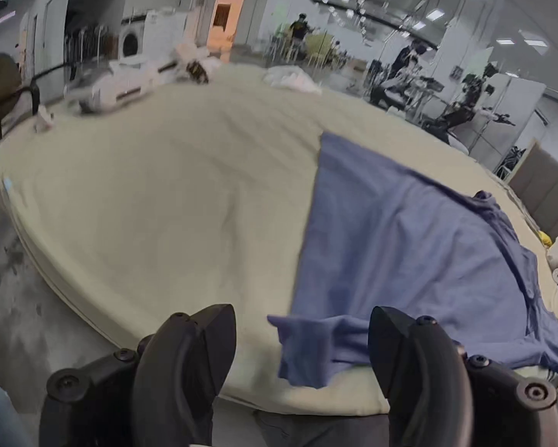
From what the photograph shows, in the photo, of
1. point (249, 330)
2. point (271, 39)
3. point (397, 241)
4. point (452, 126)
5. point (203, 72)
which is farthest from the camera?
point (271, 39)

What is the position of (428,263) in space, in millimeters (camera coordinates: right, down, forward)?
(189, 53, 231)

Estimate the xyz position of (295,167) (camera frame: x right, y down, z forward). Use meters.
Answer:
(0.023, -0.083, 0.313)

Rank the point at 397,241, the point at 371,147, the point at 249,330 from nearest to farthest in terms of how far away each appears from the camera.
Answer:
the point at 249,330
the point at 397,241
the point at 371,147

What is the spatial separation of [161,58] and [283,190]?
0.675 m

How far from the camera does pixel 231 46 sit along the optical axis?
508.6cm

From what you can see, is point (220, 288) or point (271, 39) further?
point (271, 39)

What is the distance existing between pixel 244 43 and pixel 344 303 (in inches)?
289.38

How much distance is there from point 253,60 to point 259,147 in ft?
17.794

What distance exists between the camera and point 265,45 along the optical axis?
191.38 inches

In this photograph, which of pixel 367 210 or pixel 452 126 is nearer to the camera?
pixel 367 210

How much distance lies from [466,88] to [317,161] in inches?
118.27

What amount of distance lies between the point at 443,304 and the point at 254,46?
710.7 centimetres

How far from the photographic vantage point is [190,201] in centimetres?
22.9

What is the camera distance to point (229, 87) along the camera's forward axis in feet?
1.843

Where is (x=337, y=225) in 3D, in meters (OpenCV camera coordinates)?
(0.067, 0.003, 0.246)

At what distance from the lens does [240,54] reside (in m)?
4.655

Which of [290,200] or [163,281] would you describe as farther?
[290,200]

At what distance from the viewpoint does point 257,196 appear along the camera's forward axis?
10.00 inches

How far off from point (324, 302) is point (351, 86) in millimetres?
5423

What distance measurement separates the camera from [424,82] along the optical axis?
8.985 feet

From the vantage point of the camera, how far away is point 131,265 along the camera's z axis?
0.165m

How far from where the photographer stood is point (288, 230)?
0.228 metres
